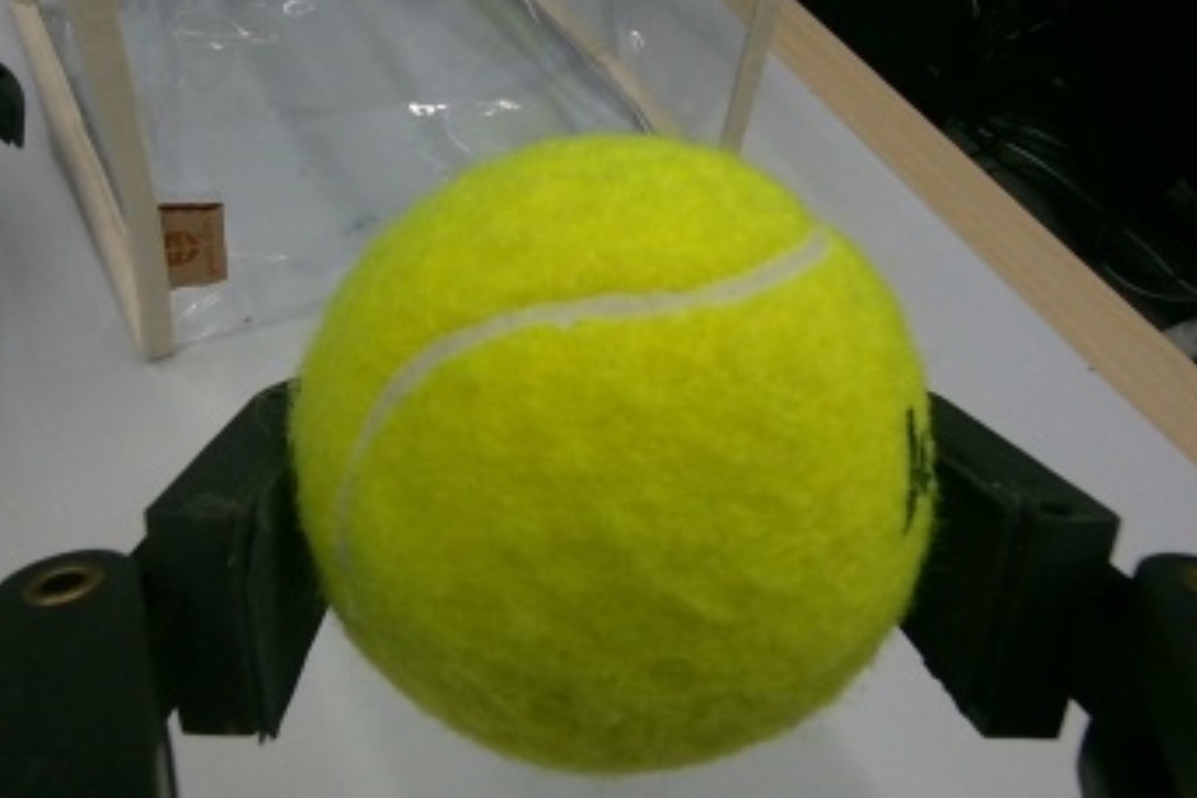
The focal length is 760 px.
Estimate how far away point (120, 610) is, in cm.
6.0
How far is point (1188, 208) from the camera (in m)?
1.585
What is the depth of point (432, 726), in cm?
20.2
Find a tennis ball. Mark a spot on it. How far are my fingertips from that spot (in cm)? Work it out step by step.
Where the fingertips would meet: at (587, 421), depth ≈ 11.2 cm
Tennis ball: at (614, 414), depth ≈ 5.7 cm
Forward = object depth - fingertip depth = 5.7 - 11.2 = -5.5 cm
Right of the fingertips ≈ -0.2 cm
Down from the fingertips ≈ -0.4 cm
Distance = √(forward² + right² + down²) = √((-5.5)² + (-0.2)² + (-0.4)²) = 5.5 cm
